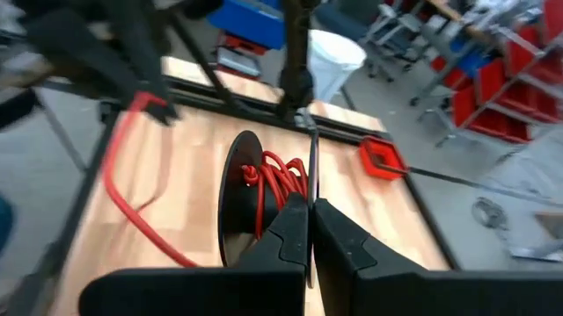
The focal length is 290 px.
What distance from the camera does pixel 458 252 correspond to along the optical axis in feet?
6.543

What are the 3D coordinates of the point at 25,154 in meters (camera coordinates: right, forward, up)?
(-1.077, 1.175, 0.018)

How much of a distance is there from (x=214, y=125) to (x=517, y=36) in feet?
10.508

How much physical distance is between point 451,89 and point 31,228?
3686mm

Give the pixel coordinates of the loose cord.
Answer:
[112, 189]

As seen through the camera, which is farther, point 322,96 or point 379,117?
point 379,117

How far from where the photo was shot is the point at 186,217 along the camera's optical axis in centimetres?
46.5

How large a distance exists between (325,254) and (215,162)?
0.511m

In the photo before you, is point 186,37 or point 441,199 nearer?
point 186,37

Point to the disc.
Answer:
(238, 206)

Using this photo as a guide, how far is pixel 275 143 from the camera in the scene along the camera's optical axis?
27.03 inches

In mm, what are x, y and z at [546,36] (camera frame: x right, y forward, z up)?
(2262, 2424, 1057)

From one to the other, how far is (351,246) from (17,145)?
1.599 meters

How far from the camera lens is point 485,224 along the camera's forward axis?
7.793ft

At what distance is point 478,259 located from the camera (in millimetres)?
2030

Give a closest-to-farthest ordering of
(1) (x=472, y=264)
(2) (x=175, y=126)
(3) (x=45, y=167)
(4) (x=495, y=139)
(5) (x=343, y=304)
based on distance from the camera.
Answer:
(5) (x=343, y=304) < (2) (x=175, y=126) < (3) (x=45, y=167) < (1) (x=472, y=264) < (4) (x=495, y=139)

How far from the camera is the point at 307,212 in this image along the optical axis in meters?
0.088

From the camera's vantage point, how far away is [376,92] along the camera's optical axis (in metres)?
3.301

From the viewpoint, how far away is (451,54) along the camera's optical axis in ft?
10.486
